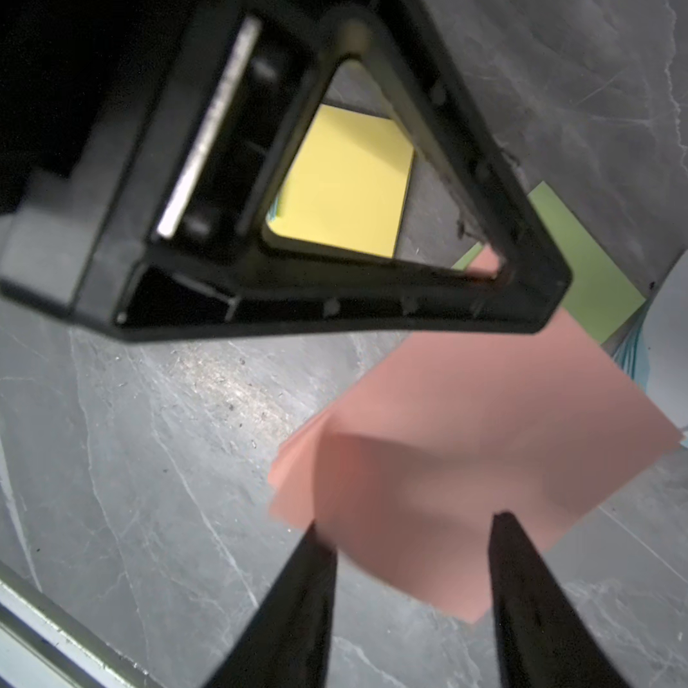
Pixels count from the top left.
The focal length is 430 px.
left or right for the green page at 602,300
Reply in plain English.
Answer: The lateral correction needed for the green page at 602,300 is to the right.
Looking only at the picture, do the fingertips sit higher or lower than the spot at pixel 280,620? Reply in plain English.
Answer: In the picture, the fingertips appear higher than the spot at pixel 280,620.
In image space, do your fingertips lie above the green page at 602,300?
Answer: No.
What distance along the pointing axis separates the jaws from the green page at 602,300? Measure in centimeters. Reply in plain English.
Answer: Along where the gripper points, the separation between its tips and the green page at 602,300 is 12.9 centimeters.
